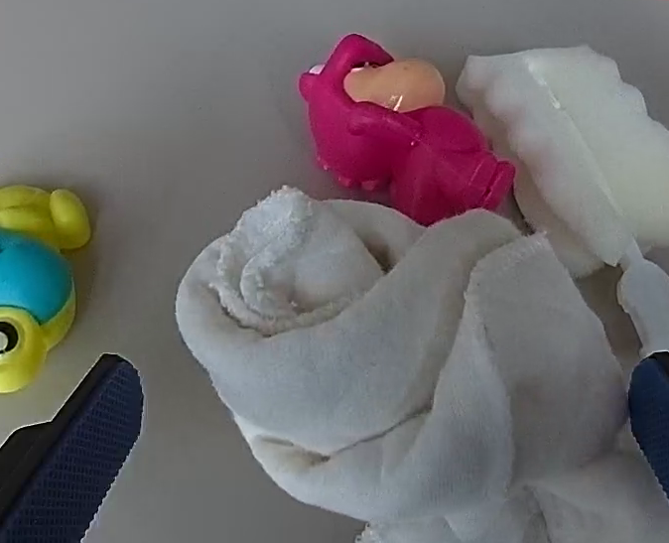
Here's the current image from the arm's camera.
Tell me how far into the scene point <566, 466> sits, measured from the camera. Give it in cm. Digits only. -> 10.0
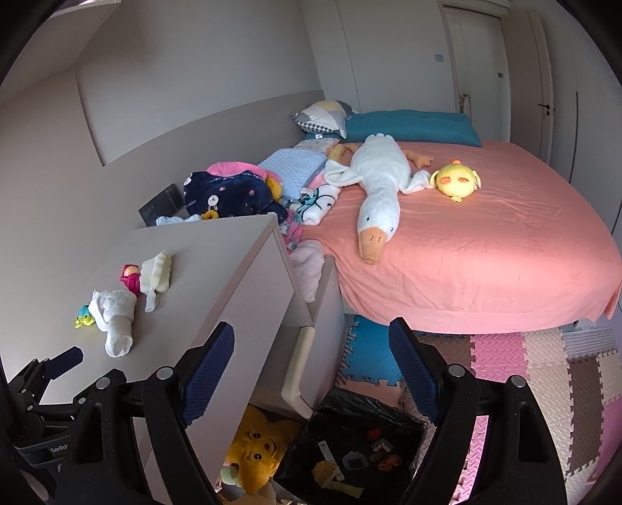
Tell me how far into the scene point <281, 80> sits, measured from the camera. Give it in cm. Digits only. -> 135.2
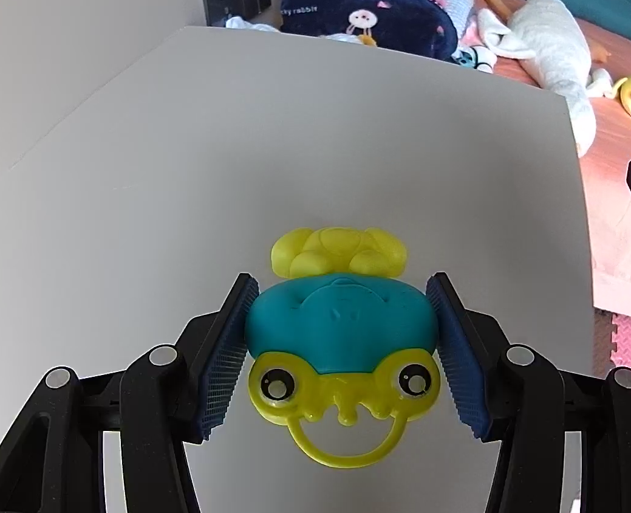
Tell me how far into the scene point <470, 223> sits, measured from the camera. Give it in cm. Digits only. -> 22.3
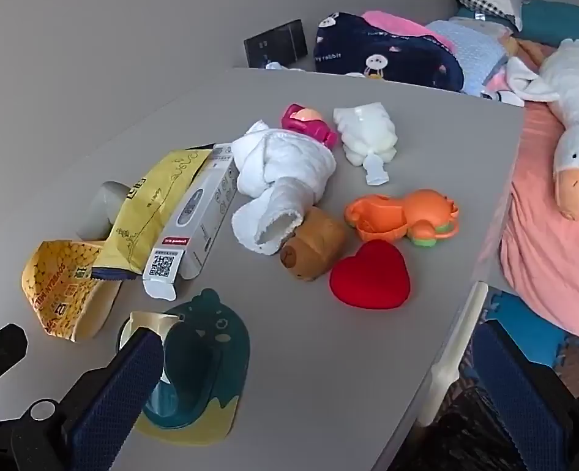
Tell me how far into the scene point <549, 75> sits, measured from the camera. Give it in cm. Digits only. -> 82.4
